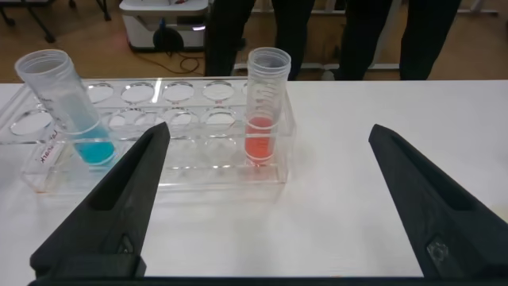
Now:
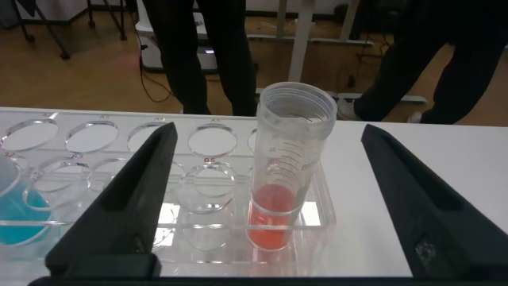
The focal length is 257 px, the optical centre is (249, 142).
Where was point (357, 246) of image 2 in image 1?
[320, 161]
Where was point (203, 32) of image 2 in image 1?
[188, 8]
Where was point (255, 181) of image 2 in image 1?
[250, 108]
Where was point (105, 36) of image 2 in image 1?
[88, 17]
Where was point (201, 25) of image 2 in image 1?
[185, 2]
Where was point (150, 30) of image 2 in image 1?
[135, 9]
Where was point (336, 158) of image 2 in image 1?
[308, 107]
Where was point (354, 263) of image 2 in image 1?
[317, 170]
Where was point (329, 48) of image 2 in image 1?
[314, 20]
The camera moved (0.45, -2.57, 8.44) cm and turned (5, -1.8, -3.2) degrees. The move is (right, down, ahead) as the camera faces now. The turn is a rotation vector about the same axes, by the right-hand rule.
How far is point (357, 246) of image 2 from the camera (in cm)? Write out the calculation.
In image 1: (320, 161)
Lens distortion: small
With the camera's turn undone = (320, 161) rotated by (-5, 1.8, 3.2) degrees = (328, 188)
Disparity in y = 188 - 246 = -58 px
Pixels from centre = 188 - 142 = 46 px
Depth = (focal length × move down - pixels from centre × move ahead) / disparity = (257 × (-2.57) - 46 × 8.44) / (-58) = (-660.49 - 388.24) / (-58) = -1048.73 / (-58) = 18.1 cm
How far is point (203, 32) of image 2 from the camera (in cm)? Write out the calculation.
In image 1: (188, 8)
Lens distortion: small
With the camera's turn undone = (188, 8) rotated by (-5, 1.8, 3.2) degrees = (205, 33)
Disparity in x = 205 - 203 = 2 px, too small to triangulate
Depth by eye ≈ 163.1 cm
